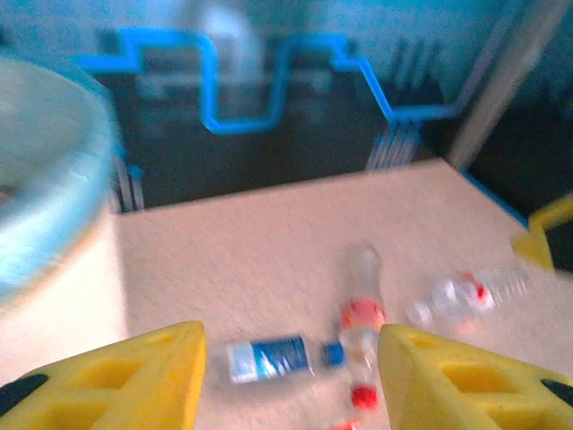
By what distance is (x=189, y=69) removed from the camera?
485 mm

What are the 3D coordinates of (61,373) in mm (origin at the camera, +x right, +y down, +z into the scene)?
(-42, 29, 64)

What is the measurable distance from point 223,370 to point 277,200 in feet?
1.200

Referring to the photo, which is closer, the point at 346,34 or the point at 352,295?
the point at 352,295

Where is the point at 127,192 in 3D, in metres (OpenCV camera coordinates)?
(-0.261, -0.037, 0.570)

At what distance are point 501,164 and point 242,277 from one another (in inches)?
27.03

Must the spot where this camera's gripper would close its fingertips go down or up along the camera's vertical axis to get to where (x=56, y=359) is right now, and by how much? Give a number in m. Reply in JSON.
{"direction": "down", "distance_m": 0.077}

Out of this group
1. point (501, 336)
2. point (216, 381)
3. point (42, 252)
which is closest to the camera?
point (42, 252)

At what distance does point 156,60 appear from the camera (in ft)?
1.505

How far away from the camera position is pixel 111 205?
0.271 metres

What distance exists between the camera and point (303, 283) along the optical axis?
0.552m

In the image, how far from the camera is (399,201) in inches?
29.71

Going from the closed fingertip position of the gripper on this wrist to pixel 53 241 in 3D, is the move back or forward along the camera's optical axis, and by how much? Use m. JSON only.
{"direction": "forward", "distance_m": 0.107}

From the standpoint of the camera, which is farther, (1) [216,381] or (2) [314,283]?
(2) [314,283]

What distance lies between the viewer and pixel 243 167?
2.115 feet

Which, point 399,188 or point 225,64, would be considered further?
point 399,188

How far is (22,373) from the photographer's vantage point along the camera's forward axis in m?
0.240

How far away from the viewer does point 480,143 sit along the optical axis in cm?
86.1

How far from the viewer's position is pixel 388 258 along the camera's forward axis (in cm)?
62.3

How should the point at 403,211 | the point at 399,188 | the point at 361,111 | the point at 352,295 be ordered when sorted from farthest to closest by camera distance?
the point at 399,188, the point at 403,211, the point at 361,111, the point at 352,295

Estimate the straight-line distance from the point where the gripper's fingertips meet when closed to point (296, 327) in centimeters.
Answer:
41.9

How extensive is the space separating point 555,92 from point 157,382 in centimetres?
90.0

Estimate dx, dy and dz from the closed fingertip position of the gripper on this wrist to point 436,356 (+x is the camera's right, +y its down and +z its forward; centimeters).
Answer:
(2.9, -0.5, -2.3)

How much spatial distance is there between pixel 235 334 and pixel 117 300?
182 mm

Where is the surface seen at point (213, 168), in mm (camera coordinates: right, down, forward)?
(-129, -80, 615)

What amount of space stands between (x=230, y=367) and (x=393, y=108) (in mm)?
579

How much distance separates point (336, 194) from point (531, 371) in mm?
675
